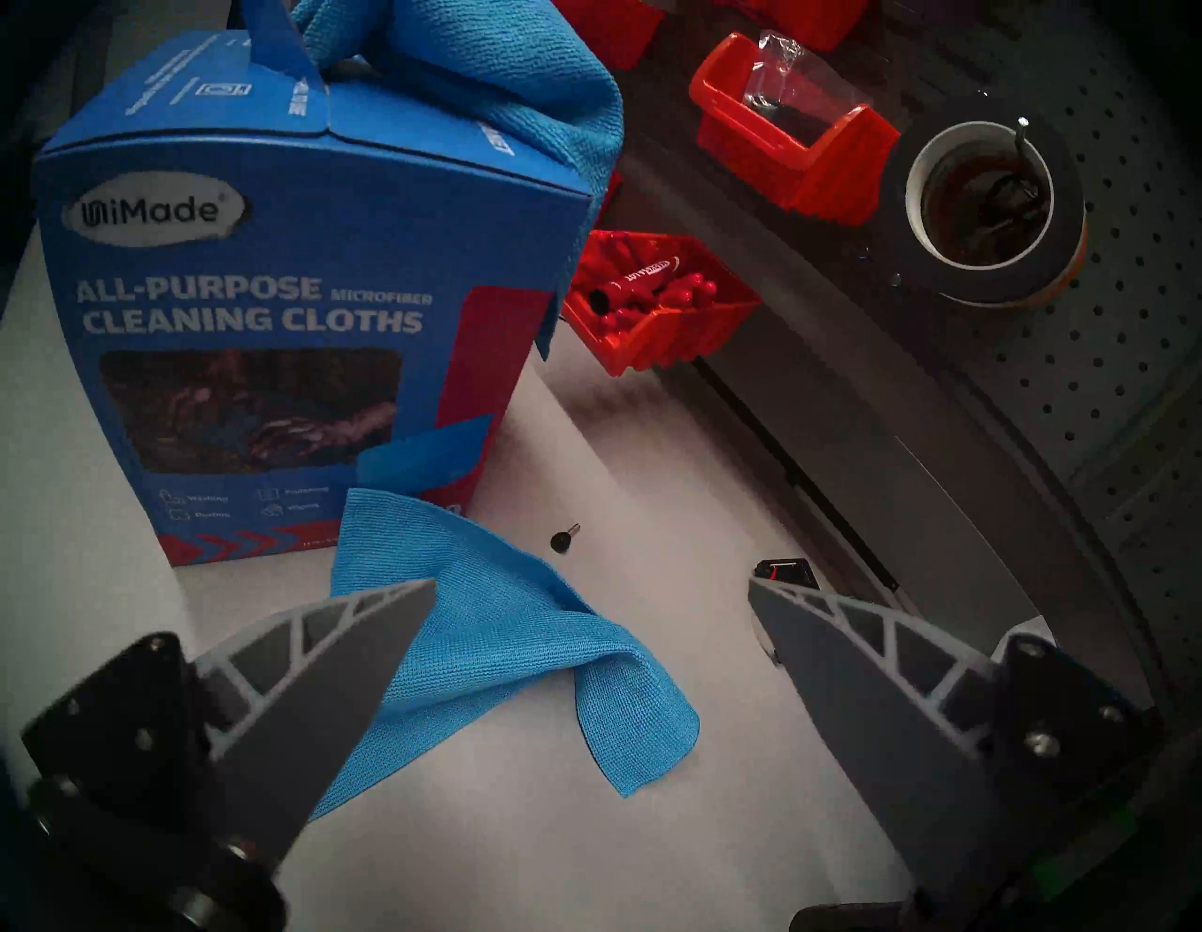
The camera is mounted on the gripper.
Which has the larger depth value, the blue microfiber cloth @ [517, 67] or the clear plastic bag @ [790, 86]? Between the blue microfiber cloth @ [517, 67] and the clear plastic bag @ [790, 86], the more distant from the lens is the clear plastic bag.
